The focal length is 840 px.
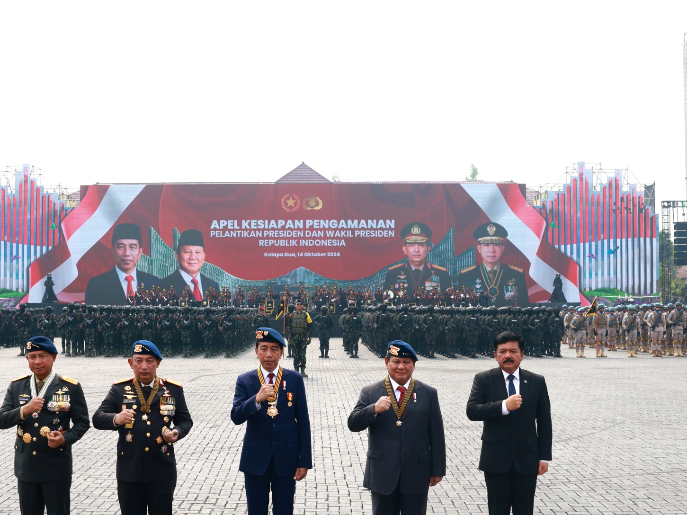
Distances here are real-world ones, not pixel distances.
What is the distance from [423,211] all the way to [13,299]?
876 inches

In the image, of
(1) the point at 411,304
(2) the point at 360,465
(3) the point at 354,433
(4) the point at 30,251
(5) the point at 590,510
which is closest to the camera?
(5) the point at 590,510

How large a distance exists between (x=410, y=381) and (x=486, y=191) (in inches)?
1595

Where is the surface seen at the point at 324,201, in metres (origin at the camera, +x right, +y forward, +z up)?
(-1.07, 44.78, 2.93)

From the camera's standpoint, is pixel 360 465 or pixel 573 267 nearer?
pixel 360 465

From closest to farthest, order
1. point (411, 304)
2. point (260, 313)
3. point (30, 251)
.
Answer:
point (260, 313) → point (411, 304) → point (30, 251)

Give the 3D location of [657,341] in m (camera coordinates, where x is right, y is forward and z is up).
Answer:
(9.57, 26.47, -2.59)

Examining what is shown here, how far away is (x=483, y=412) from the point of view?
5235 millimetres

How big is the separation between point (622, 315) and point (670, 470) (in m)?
22.8

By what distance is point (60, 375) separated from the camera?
484 centimetres

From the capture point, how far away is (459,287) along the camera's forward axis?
142 feet

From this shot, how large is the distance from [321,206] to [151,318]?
20294 millimetres

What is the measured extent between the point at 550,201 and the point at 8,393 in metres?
42.2

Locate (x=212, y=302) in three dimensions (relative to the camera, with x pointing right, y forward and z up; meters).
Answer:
(-6.42, 40.73, -2.22)

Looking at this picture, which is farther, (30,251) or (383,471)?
(30,251)

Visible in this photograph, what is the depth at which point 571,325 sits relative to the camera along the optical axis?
30.1 meters

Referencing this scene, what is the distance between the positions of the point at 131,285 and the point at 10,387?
127 ft

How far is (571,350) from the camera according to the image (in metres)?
30.2

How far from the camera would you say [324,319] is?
25.0 metres

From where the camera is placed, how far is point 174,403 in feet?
16.4

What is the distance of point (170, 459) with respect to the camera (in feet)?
16.2

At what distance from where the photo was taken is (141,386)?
4990 millimetres

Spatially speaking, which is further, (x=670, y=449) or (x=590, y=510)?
(x=670, y=449)
